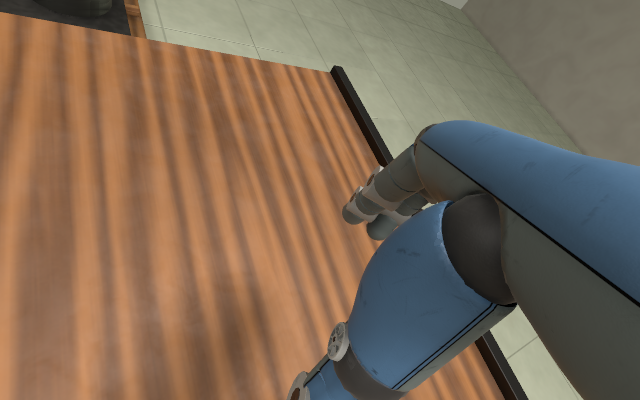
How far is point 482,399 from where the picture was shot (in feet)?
1.879

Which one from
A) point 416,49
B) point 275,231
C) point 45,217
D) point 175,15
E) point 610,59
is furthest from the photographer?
point 610,59

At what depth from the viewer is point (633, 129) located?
430.4cm

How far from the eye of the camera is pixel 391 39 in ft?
11.959

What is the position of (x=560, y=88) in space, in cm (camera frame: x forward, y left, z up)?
(491.3, -356.3, 165.2)

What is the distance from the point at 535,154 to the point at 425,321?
66 millimetres

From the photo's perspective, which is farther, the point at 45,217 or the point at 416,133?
the point at 416,133

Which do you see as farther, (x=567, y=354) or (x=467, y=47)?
(x=467, y=47)

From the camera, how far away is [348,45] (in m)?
3.057

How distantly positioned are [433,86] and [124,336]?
366.9 cm

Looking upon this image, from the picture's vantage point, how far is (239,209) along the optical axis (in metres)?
0.549

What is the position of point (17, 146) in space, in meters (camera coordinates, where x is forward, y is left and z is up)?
(0.440, 0.401, 0.071)

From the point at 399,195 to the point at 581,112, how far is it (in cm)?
594.0

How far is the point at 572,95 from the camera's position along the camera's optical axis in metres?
4.802

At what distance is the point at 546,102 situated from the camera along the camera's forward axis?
16.643 ft

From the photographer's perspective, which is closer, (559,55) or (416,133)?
(416,133)

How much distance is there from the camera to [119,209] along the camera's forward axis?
45.8 cm

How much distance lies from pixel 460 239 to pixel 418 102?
10.687 feet

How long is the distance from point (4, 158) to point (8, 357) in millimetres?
249

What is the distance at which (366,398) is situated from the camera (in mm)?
138

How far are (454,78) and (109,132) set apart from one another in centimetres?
413.2

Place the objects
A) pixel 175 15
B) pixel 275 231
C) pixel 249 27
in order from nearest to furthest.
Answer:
1. pixel 275 231
2. pixel 175 15
3. pixel 249 27

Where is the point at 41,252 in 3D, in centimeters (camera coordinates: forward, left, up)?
(39.0, 32.7, -6.2)
